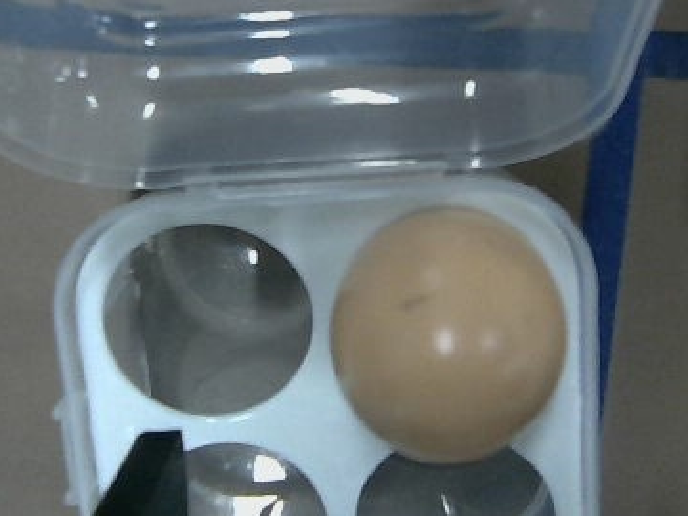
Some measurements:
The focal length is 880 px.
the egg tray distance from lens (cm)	17.3
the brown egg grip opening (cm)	4.0
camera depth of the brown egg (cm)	13.8
